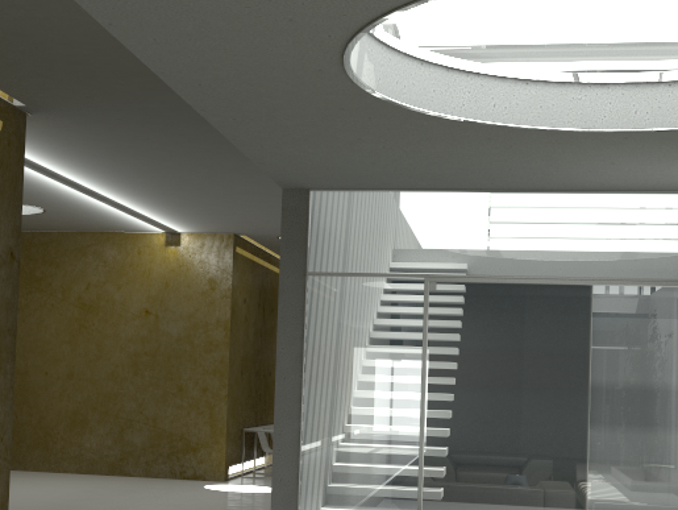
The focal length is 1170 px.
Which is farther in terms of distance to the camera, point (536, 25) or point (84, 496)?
point (84, 496)

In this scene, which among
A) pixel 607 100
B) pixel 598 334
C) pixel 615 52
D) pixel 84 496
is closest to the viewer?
pixel 615 52

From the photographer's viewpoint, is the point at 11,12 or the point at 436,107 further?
the point at 11,12

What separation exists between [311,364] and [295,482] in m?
0.82

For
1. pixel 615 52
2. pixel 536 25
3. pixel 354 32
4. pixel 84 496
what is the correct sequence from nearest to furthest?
pixel 354 32 < pixel 536 25 < pixel 615 52 < pixel 84 496

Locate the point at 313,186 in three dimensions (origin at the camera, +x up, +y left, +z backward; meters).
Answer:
(0.46, 0.17, -8.03)

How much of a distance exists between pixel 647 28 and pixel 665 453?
3320 mm

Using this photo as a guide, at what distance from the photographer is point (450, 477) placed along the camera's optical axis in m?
7.75

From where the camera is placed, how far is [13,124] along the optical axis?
852 cm

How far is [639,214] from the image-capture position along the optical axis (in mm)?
7814

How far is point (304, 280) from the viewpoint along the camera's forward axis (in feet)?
26.5

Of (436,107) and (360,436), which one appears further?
(360,436)

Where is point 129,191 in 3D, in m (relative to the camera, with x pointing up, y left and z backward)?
(0.67, 2.22, -12.32)

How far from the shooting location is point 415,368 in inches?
311

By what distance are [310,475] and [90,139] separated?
353cm

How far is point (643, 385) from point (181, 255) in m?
8.99

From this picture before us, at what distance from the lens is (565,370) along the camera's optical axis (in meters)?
7.73

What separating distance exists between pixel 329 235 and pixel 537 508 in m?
2.30

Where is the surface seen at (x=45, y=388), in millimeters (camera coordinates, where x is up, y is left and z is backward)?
(-1811, 4007, -15676)

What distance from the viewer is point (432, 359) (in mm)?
7854

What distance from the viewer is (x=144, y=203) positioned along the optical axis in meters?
13.1

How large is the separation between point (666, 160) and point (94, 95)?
385cm

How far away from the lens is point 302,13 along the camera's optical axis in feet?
14.1
